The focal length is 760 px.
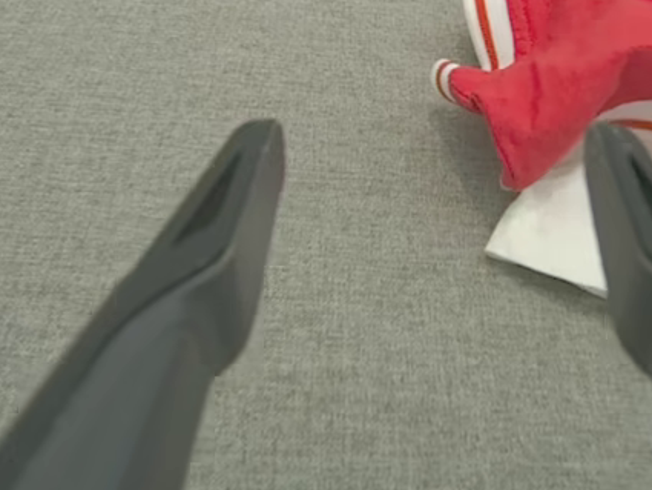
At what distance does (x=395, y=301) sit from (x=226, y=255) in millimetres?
119

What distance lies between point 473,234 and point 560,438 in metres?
0.06

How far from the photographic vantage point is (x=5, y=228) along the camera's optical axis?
8.13 inches

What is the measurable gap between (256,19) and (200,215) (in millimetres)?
200

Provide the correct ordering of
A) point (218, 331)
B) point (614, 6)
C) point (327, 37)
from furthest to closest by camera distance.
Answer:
1. point (327, 37)
2. point (614, 6)
3. point (218, 331)

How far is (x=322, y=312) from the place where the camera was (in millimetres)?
195

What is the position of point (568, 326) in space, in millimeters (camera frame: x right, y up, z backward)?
(63, -21, -195)

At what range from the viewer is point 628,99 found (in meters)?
0.19

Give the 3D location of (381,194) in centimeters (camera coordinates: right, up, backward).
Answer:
(1.6, 1.5, -21.9)

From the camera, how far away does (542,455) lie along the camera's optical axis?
0.18 meters

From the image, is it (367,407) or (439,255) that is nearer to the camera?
(367,407)

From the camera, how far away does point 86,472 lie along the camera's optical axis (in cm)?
6.7

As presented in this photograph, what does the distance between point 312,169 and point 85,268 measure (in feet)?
0.22

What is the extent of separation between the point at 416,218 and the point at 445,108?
0.05m

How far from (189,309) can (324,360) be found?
0.11 metres

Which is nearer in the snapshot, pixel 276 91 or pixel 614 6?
pixel 614 6

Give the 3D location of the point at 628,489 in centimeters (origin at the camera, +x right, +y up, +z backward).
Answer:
(6.8, -5.4, -17.2)

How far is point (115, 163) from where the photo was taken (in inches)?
8.72

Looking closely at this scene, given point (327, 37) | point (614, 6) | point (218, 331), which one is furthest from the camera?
point (327, 37)

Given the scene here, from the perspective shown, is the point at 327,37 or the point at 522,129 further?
the point at 327,37

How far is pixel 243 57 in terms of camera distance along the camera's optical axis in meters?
0.26

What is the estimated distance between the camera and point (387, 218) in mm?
213

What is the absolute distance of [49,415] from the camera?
0.228 feet
